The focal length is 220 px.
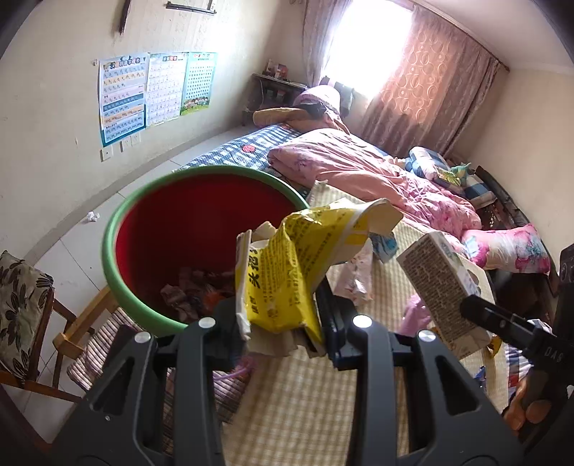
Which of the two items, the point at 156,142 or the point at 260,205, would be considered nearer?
the point at 260,205

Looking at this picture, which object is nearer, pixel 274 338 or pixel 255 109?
pixel 274 338

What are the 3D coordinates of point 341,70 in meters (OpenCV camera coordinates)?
(0.691, -1.906, 2.185)

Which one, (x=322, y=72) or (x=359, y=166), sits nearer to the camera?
(x=359, y=166)

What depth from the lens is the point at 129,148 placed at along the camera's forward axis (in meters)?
1.223

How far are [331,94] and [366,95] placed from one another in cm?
49.6

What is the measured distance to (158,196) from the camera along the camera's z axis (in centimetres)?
25.8

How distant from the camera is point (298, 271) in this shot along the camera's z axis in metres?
0.086

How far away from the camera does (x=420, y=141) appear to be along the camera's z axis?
2.235 meters

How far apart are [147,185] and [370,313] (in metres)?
0.328

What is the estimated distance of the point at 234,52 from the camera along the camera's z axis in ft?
5.440

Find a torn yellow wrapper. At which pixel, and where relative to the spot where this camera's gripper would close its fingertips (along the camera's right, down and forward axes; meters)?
(301, 272), offset (0.006, -0.016, -0.043)

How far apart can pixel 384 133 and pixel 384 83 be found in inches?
25.44

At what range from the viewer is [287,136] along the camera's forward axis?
4.832ft

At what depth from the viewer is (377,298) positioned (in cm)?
27.6

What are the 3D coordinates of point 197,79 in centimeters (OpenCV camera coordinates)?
(-75.6, -125.1, 149.3)

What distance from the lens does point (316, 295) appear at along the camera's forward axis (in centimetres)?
9.6

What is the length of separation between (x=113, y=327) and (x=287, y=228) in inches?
24.30
